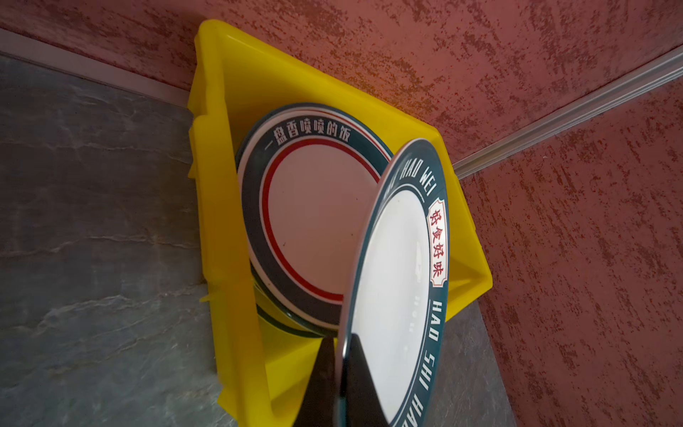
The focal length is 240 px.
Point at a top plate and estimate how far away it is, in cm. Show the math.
Position in the image: (311, 159)
Edges: (270, 297), (329, 107)
Size in the image = √((329 - 270)² + (297 - 107)²) = 199 px
True size ≈ 17.0 cm
Depth = focal length · true size / size in the image = 240 · 17.0 / 199 = 20.5 cm
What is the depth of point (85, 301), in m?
0.154
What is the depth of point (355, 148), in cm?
25.2
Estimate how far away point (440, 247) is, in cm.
21.5
